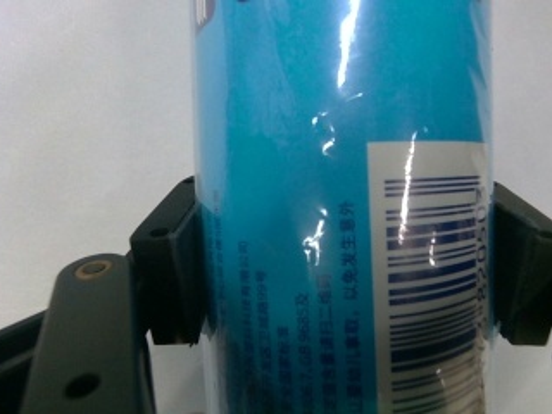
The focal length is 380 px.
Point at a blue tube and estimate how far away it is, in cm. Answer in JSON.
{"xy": [344, 83], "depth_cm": 5.9}
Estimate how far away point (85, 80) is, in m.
0.107
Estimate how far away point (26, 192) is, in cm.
10.8
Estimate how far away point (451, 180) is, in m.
0.064
